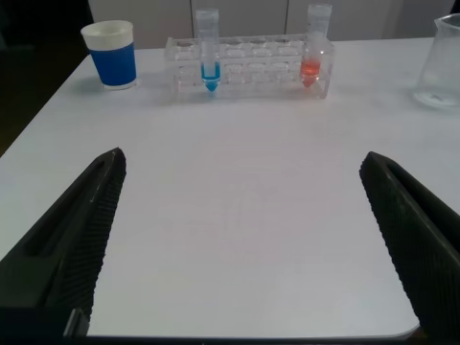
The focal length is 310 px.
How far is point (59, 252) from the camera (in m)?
0.073
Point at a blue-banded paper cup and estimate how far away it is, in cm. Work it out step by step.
Position in the image: (107, 34)
Opposite edges: (106, 21), (110, 88)
Size in pixels = sqrt((110 - 106)^2 + (88 - 21)^2) = 67 px
Actual size: about 10.5 cm
Depth = focal length * actual size / size in pixels = 310 * 10.5 / 67 = 48.6 cm
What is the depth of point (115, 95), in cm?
49.5
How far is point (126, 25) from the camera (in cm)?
48.6
